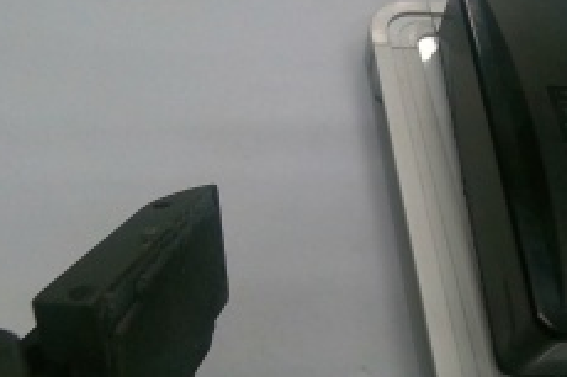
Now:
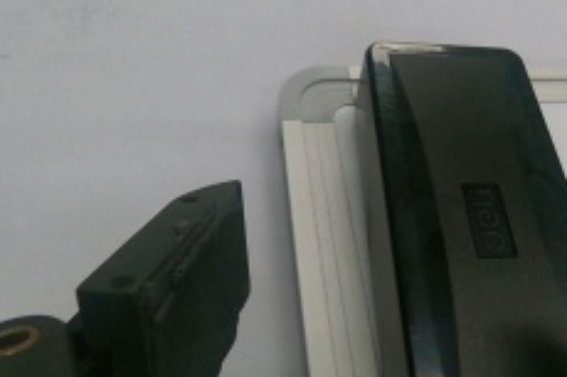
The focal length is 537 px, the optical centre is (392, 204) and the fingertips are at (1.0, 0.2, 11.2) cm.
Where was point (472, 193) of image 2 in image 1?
[556, 93]
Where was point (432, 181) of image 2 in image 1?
[521, 82]
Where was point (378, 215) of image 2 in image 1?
[471, 115]
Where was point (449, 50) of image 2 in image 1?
out of view
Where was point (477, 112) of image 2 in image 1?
[557, 29]
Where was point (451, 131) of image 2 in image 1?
[535, 43]
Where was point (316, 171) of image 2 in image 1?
[406, 87]
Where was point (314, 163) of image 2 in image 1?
[404, 83]
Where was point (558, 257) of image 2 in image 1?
out of view
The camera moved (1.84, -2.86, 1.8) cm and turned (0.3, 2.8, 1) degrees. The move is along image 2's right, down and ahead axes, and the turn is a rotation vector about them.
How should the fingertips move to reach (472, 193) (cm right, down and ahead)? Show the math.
Match in image 1: (556, 93)
Lens distortion: small
With the camera's turn undone = (556, 93) rotated by (-0.3, -2.8, -1) degrees = (526, 95)
Disparity in y = 95 − 193 = -98 px
Pixels from centre = 95 − 204 = -109 px
Depth = (focal length × move down − pixels from centre × move ahead) ÷ disparity = (537 × (-2.86) − (-109) × 1.8) ÷ (-98) = (-1535.82 − (-196.2)) ÷ (-98) = -1339.62 ÷ (-98) = 13.7 cm
Right of the camera = (x − centre x) × depth ÷ focal length = (472 − 392) × 13.7 ÷ 537 = 2.0 cm
Down from the camera = (y − centre y) × depth ÷ focal length = (193 − 204) × 13.7 ÷ 537 = -0.3 cm
Offset = (right, down, depth) − fingertips = (2.0, -0.3, 13.7) − (1.0, 0.2, 11.2) = (1.0, -0.5, 2.5) cm
Between the fingers? no
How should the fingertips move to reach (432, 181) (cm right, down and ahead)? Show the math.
Match in image 1: (521, 82)
Lens distortion: small
With the camera's turn undone = (521, 82) rotated by (-0.3, -2.8, -1) degrees = (491, 84)
Disparity in y = 84 − 181 = -97 px
Pixels from centre = 84 − 204 = -120 px
Depth = (focal length × move down − pixels from centre × move ahead) ÷ disparity = (537 × (-2.86) − (-120) × 1.8) ÷ (-97) = (-1535.82 − (-216)) ÷ (-97) = -1319.82 ÷ (-97) = 13.6 cm
Right of the camera = (x − centre x) × depth ÷ focal length = (432 − 392) × 13.6 ÷ 537 = 1.0 cm
Down from the camera = (y − centre y) × depth ÷ focal length = (181 − 204) × 13.6 ÷ 537 = -0.6 cm
Offset = (right, down, depth) − fingertips = (1.0, -0.6, 13.6) − (1.0, 0.2, 11.2) = (0.0, -0.8, 2.4) cm
Between the fingers? no
